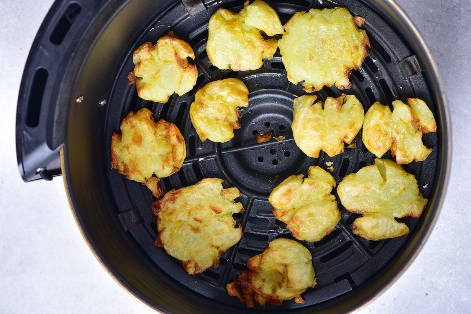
Measured from the camera, the golden brown potato @ (198, 223) sits behind the spot at pixel (50, 154) by 45 mm.
Measured from the camera, the spot at pixel (14, 57) sits behind the spot at pixel (96, 8) by 91 mm.
From the lens, the ventilation hole @ (36, 97) is about 307 mm away.
